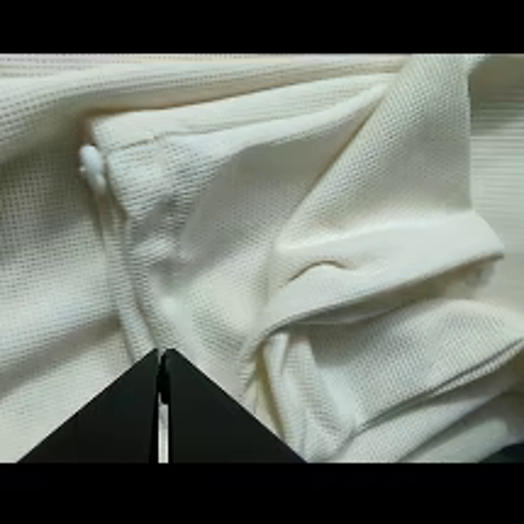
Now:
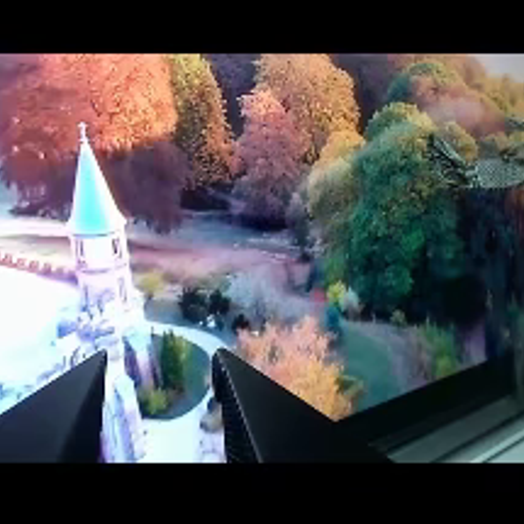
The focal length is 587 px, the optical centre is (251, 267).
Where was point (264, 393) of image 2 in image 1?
on the gripper
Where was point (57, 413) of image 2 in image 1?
on the gripper
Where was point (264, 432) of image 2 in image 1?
on the gripper
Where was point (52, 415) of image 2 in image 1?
on the gripper
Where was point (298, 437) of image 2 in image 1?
on the gripper
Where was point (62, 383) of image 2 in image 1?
on the gripper
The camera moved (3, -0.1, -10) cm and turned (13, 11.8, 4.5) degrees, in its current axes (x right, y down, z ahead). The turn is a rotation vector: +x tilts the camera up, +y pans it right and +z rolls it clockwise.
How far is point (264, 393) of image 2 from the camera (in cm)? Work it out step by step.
In image 1: it moves with the camera, so can't triangulate
Estimated depth ≈ 13.0 cm
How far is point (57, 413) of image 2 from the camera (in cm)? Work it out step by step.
In image 1: it moves with the camera, so can't triangulate
Estimated depth ≈ 11.8 cm
